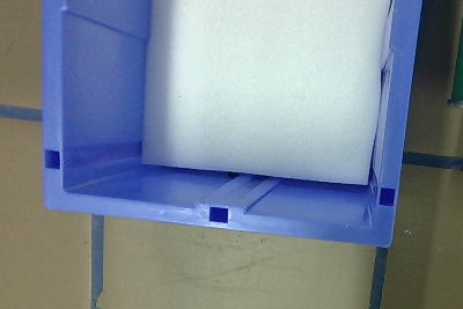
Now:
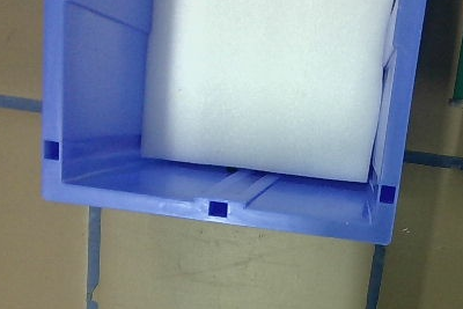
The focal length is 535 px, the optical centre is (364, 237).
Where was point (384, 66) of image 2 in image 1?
[382, 68]
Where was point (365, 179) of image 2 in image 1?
[365, 182]
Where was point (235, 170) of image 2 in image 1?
[236, 175]
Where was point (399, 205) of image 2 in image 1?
[399, 207]
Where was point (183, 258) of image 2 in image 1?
[186, 264]
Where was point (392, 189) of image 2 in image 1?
[392, 191]
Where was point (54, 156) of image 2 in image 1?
[55, 165]
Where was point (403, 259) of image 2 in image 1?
[405, 261]
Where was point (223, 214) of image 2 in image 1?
[224, 220]
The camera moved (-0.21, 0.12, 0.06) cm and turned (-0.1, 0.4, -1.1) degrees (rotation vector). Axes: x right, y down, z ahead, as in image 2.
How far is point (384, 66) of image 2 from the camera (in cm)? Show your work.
Same point in image 1: (382, 68)
Lens distortion: small
Corrected for the turn = (382, 68) rotated by (0.1, -0.4, 1.1) degrees = (382, 67)
Shift in x = 382 - 384 = -2 px, too small to triangulate
Depth ≈ 38.3 cm
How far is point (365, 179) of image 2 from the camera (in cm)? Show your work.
Same point in image 1: (365, 182)
Lens distortion: small
Corrected for the turn = (365, 182) rotated by (0.1, -0.4, 1.1) degrees = (362, 181)
Shift in x = 362 - 365 = -3 px, too small to triangulate
Depth ≈ 40.3 cm
